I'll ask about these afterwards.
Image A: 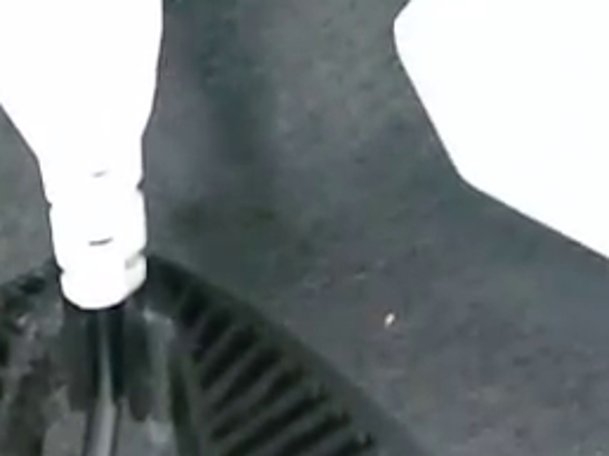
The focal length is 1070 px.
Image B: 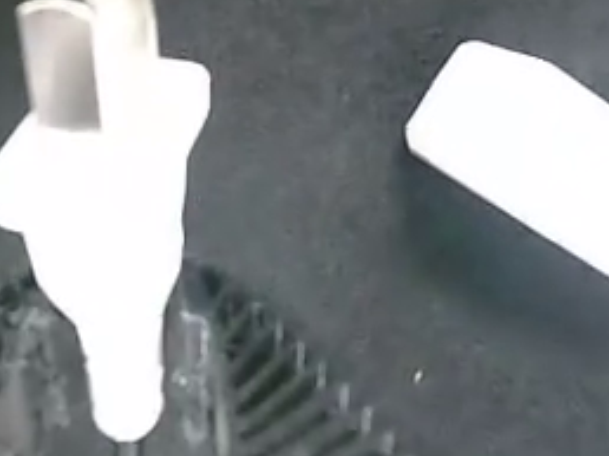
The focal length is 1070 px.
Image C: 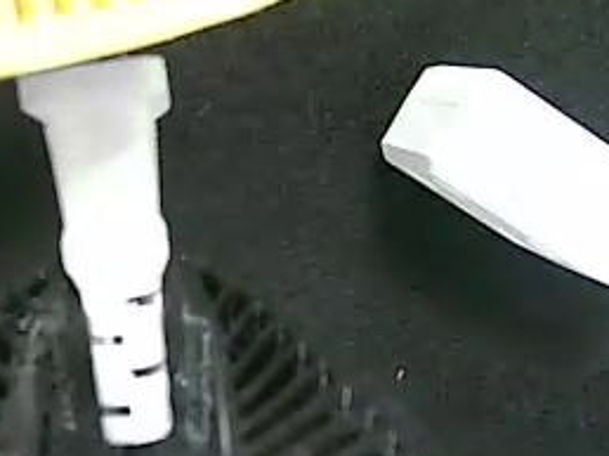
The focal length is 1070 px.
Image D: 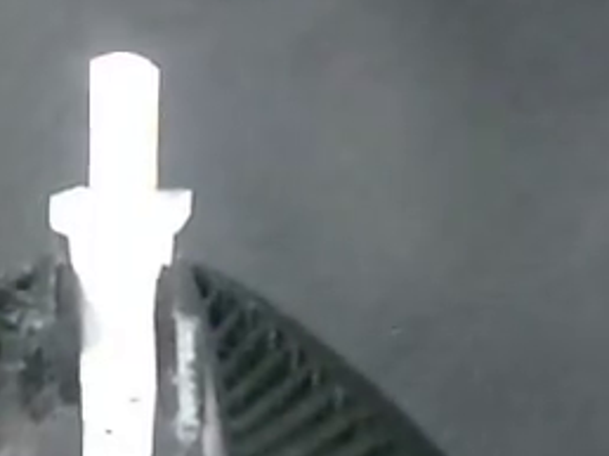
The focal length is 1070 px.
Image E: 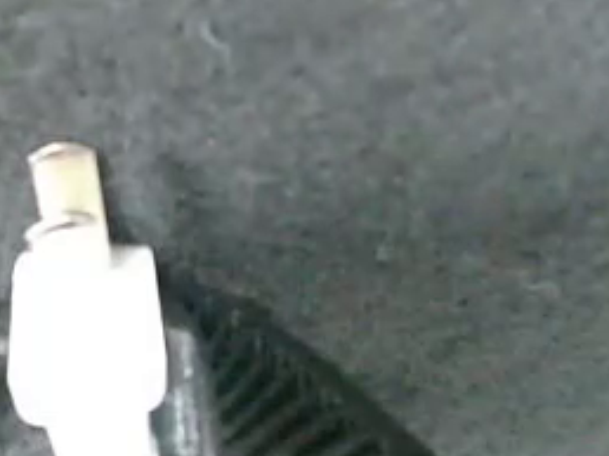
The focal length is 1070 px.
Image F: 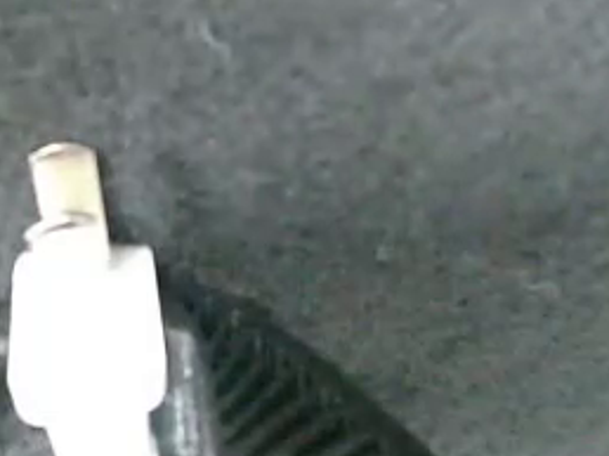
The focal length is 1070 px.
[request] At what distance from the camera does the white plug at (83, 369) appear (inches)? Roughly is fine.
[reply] 5 inches
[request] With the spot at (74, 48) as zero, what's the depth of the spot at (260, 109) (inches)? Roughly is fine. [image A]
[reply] 1 inch
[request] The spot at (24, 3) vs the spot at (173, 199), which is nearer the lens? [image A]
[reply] the spot at (24, 3)
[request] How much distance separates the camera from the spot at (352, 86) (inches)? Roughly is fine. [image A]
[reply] 5 inches
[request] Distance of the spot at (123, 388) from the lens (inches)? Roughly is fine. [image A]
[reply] 5 inches
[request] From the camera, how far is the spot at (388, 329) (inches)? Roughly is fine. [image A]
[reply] 6 inches
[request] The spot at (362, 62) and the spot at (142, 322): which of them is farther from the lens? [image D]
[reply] the spot at (362, 62)
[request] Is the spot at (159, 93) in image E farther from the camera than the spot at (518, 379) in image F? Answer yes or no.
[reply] no
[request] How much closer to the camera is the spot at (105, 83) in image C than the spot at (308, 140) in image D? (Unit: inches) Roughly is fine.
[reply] 4 inches
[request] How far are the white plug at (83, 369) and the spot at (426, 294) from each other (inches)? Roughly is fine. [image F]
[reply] 2 inches
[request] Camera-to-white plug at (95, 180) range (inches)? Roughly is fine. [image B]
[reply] 4 inches
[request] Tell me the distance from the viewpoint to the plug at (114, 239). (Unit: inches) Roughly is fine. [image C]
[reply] 4 inches
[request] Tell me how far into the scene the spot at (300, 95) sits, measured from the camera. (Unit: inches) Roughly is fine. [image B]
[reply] 7 inches
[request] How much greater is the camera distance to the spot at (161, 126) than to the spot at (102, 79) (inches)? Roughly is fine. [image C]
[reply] 4 inches
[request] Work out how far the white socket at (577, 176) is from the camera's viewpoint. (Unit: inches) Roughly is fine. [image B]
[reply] 6 inches
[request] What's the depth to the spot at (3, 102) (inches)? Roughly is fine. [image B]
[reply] 7 inches
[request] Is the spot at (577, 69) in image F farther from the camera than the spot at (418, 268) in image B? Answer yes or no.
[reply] no
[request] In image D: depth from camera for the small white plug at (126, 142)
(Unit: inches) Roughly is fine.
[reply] 5 inches
